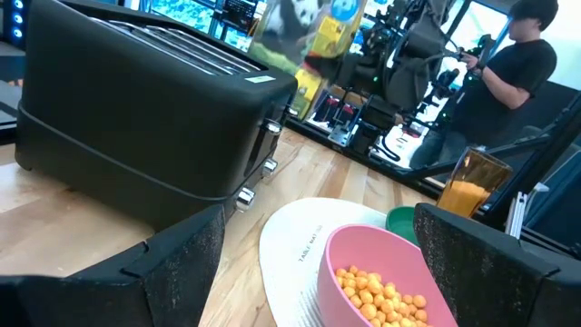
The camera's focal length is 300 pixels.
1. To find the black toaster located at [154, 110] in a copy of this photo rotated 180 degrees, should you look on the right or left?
right
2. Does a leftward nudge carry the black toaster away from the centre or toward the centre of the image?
away from the centre
